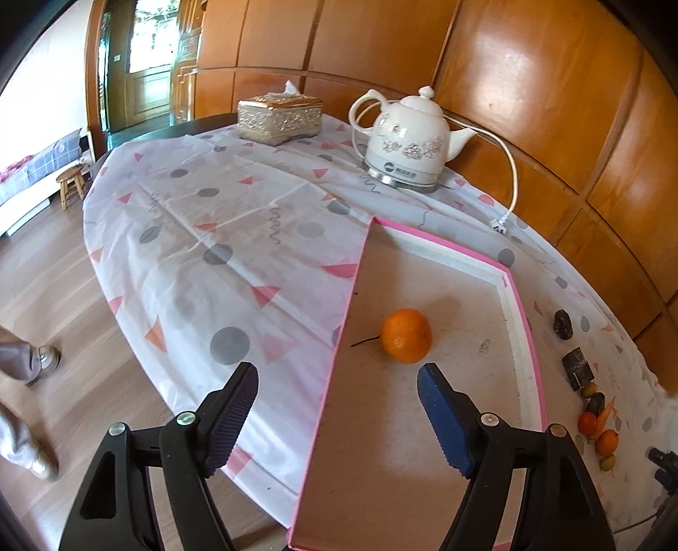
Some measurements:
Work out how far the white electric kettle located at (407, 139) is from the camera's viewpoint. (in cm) roughly 35.3 cm
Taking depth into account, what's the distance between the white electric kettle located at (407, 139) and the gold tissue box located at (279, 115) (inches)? roughly 9.9 in
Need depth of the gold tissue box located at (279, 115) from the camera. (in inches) roughly 16.0 in
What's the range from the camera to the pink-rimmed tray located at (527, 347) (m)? roughly 0.199 m
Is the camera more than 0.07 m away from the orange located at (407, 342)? yes
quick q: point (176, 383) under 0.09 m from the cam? no
